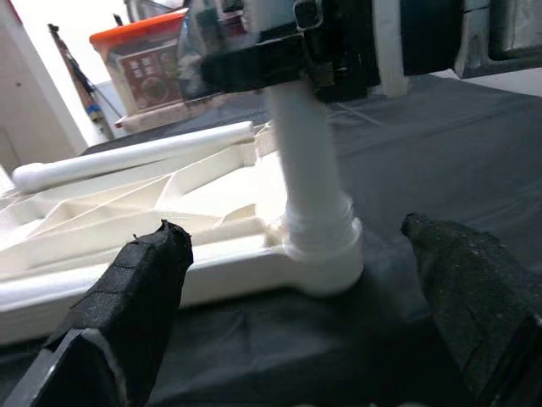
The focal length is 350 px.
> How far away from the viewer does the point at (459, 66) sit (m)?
about 0.126 meters
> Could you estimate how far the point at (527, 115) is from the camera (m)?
about 0.414 meters
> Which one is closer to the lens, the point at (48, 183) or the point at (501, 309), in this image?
the point at (501, 309)
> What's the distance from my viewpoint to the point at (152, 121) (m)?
about 1.173 meters
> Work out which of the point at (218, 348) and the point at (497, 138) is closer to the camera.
the point at (218, 348)
